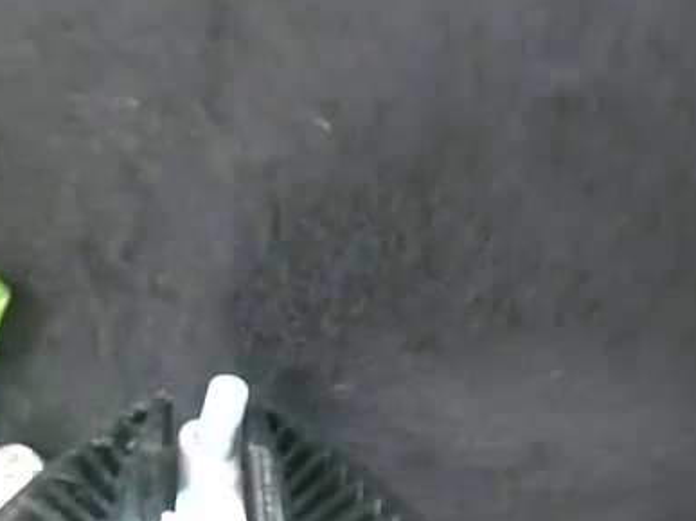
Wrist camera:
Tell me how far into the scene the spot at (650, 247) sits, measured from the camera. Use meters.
about 0.128 meters
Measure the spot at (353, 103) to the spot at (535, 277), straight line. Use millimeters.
about 39 millimeters
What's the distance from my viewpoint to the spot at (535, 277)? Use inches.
about 5.1 inches
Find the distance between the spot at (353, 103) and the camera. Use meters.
about 0.118 meters
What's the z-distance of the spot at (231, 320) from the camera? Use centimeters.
about 13.0 centimeters
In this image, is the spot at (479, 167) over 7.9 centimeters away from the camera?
yes
